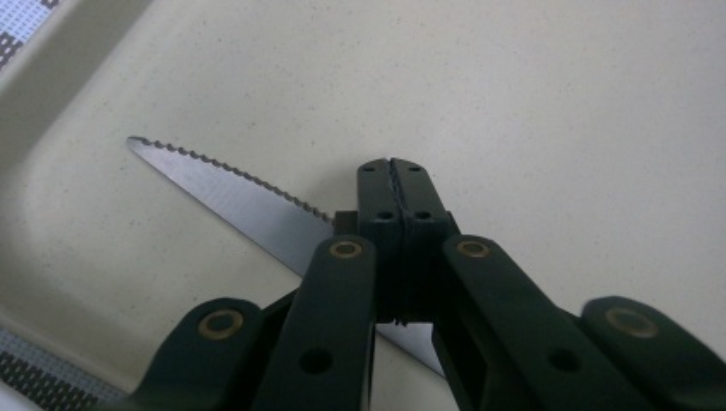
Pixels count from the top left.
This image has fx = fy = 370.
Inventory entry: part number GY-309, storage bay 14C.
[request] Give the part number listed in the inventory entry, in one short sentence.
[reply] The part number is GY-309.
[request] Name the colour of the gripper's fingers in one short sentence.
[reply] The gripper's fingers are black.
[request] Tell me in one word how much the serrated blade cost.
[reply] Unknown
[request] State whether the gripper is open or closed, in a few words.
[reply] It is closed.
[request] More than 18 cm between the camera and the spot at (154, 98)?
[reply] Nope
[request] How far from the camera would you say the serrated knife seen at (232, 192) is, in cm?
[reply] Around 10.4 cm
